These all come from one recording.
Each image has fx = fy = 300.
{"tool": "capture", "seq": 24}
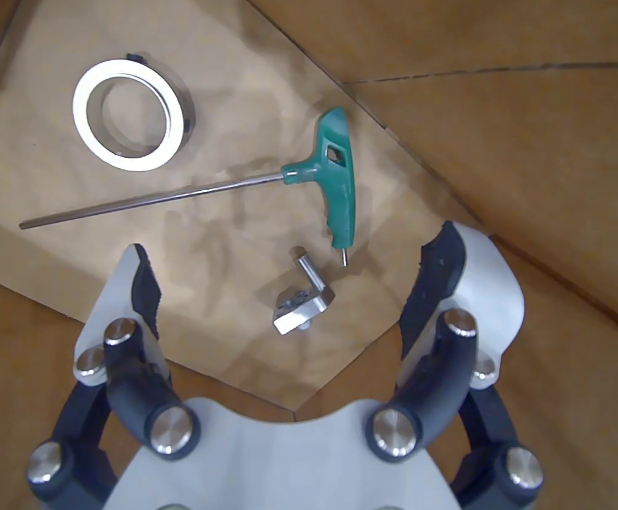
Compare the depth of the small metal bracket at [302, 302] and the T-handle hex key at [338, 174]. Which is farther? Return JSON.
{"result": "small metal bracket"}
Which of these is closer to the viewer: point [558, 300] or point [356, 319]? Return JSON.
{"result": "point [558, 300]"}
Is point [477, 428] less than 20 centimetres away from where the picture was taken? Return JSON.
{"result": true}
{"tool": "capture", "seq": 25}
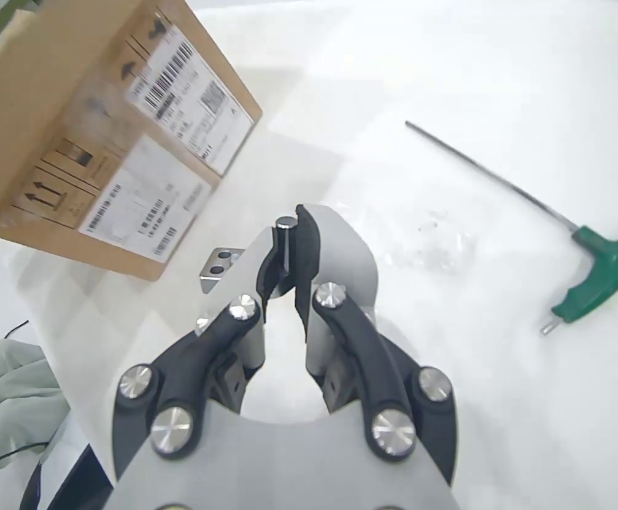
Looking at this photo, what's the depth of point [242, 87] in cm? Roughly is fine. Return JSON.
{"result_cm": 29}
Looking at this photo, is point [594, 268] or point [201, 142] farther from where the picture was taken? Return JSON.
{"result": "point [201, 142]"}
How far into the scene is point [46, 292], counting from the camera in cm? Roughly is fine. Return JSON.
{"result_cm": 39}
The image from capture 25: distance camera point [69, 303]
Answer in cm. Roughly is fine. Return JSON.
{"result_cm": 36}
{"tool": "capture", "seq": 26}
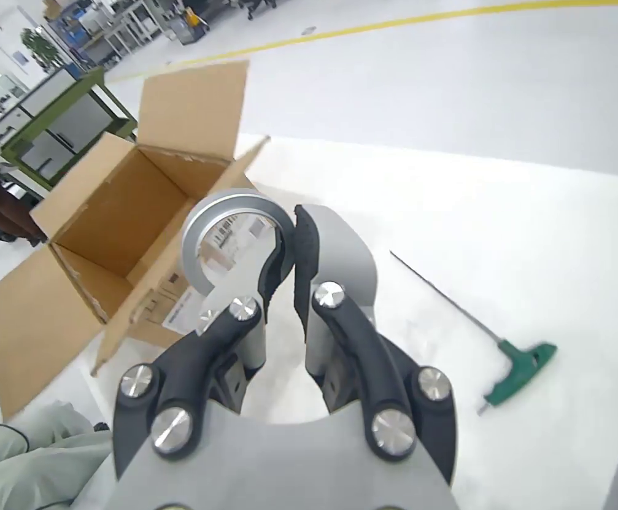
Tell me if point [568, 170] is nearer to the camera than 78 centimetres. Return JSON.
{"result": true}
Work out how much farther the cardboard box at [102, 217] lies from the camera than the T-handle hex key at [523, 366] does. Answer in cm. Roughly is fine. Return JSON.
{"result_cm": 24}
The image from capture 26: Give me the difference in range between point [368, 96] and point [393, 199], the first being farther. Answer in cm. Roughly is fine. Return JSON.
{"result_cm": 126}
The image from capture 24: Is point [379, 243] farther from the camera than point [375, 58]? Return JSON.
{"result": true}
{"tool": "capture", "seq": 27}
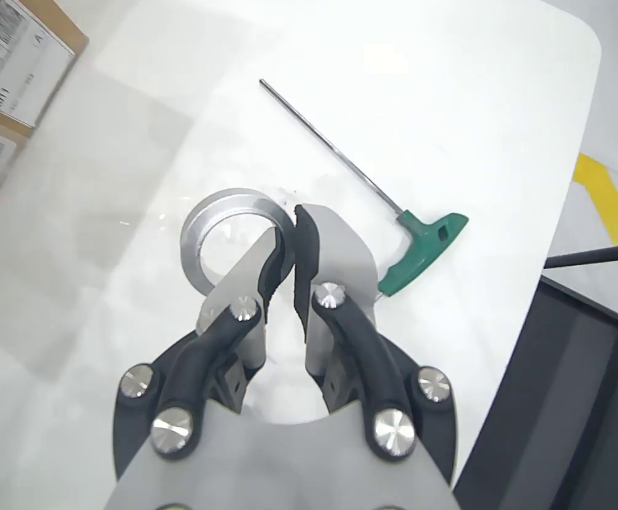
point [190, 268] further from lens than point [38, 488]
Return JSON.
{"result": false}
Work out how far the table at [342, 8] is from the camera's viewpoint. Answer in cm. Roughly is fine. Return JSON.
{"result_cm": 22}
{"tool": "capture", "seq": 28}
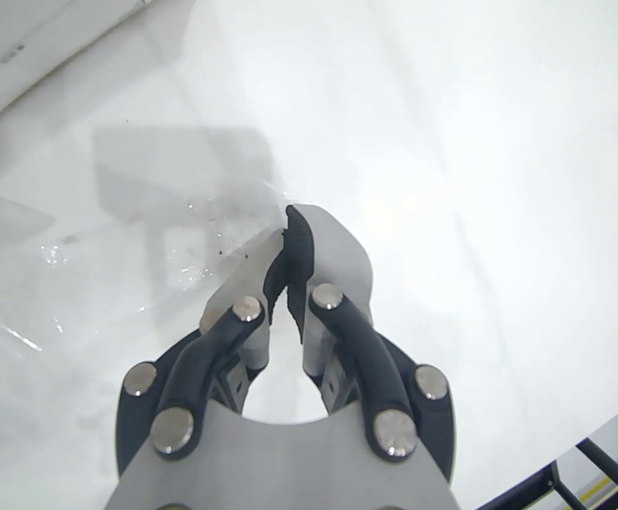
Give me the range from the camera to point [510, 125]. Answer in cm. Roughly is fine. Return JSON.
{"result_cm": 13}
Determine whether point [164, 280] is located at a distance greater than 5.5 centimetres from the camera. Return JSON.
{"result": true}
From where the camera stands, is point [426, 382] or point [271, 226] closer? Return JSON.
{"result": "point [426, 382]"}
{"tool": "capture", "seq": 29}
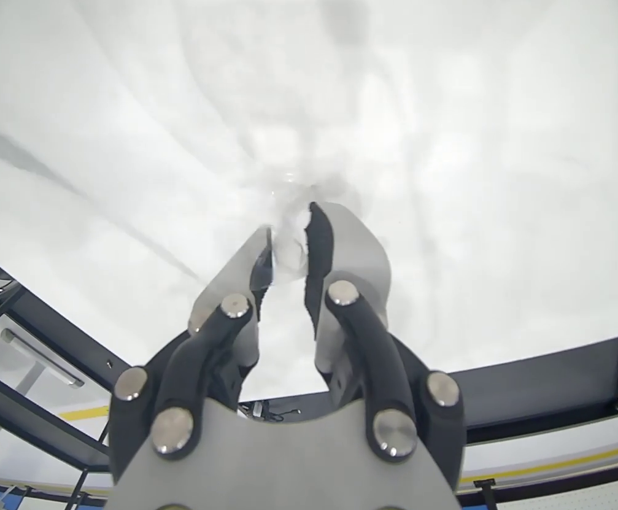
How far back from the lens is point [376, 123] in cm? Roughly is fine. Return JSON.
{"result_cm": 11}
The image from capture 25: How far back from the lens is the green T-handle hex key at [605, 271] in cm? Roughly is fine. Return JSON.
{"result_cm": 16}
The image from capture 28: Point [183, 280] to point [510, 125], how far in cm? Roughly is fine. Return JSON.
{"result_cm": 17}
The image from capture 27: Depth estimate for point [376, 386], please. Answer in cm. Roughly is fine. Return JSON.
{"result_cm": 7}
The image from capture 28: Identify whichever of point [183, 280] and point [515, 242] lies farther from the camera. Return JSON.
{"result": "point [515, 242]"}
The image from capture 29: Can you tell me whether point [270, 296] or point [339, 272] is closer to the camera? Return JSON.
{"result": "point [339, 272]"}
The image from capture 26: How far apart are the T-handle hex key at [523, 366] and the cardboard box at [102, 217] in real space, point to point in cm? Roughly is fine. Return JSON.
{"result_cm": 65}
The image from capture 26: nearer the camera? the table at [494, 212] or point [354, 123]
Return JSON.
{"result": "table at [494, 212]"}
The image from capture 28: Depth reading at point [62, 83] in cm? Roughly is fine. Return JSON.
{"result_cm": 9}
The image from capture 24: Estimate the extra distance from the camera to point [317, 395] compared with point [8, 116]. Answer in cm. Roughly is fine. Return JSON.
{"result_cm": 14}
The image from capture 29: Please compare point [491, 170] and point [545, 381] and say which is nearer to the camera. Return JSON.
{"result": "point [491, 170]"}
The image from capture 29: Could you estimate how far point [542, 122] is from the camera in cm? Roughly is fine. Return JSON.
{"result_cm": 10}
